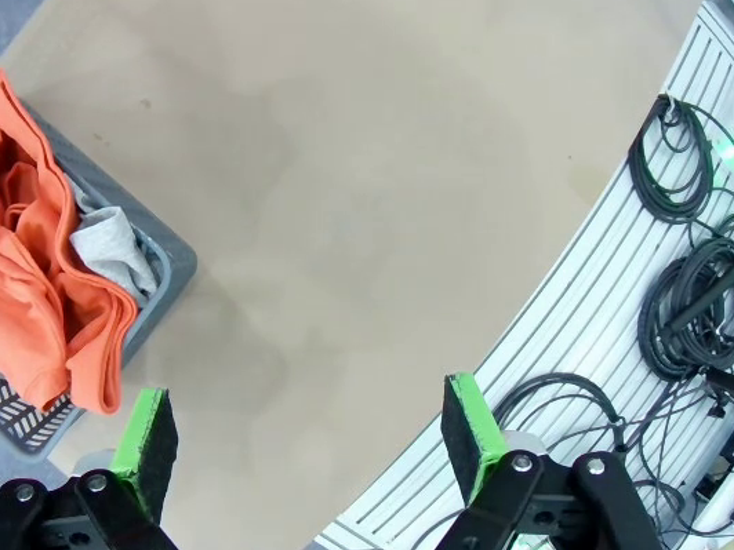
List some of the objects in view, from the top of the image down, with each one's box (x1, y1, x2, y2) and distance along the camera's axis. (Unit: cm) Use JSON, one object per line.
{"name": "coiled black cable", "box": [628, 95, 713, 223], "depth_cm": 57.8}
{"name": "gray cloth", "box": [70, 181, 159, 307], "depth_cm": 31.4}
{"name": "coiled black cable", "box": [493, 372, 626, 454], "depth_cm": 59.1}

